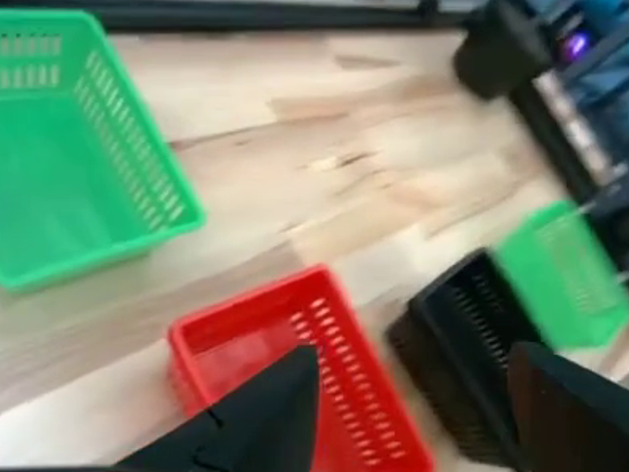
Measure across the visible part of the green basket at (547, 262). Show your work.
True size ≈ 15.1 cm
Edges: (528, 219), (603, 344)
Size in pixels = sqrt((603 - 528)^2 + (344 - 219)^2) = 146 px
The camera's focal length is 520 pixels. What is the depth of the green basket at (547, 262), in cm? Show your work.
Distance from the camera = focal length * true size / size in pixels = 520 * 15.1 / 146 = 53.8 cm
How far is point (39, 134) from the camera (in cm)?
32.7
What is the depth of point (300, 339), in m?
0.374
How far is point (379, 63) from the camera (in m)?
0.589
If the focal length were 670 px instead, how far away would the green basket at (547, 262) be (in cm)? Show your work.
Distance from the camera = focal length * true size / size in pixels = 670 * 15.1 / 146 = 69.3 cm
